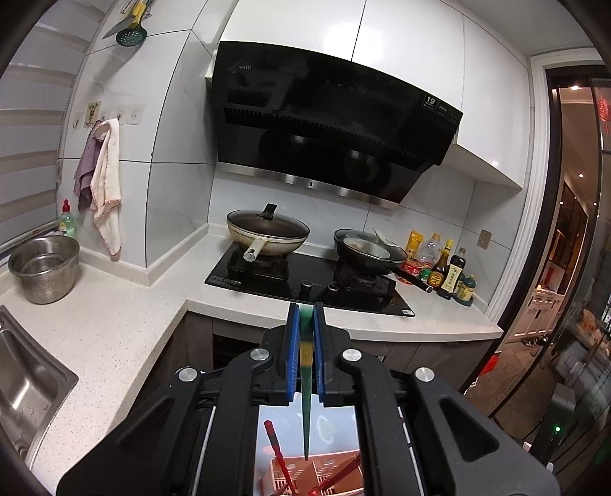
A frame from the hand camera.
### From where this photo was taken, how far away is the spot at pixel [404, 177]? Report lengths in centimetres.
96.4

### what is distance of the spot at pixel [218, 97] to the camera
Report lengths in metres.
0.653

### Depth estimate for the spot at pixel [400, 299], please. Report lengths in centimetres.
90.4

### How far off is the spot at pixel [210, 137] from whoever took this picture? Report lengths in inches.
33.5

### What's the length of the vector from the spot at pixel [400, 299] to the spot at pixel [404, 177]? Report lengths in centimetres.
53.5

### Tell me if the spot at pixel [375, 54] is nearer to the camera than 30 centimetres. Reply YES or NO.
NO

